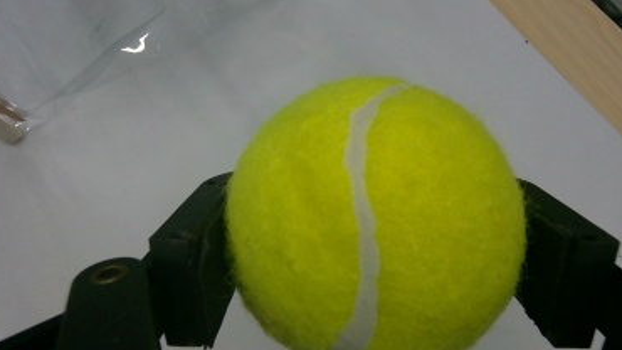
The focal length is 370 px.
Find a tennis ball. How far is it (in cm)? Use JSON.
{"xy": [375, 216], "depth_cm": 6.0}
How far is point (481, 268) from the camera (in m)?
0.063
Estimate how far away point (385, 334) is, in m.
0.062
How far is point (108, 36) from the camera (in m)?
0.260
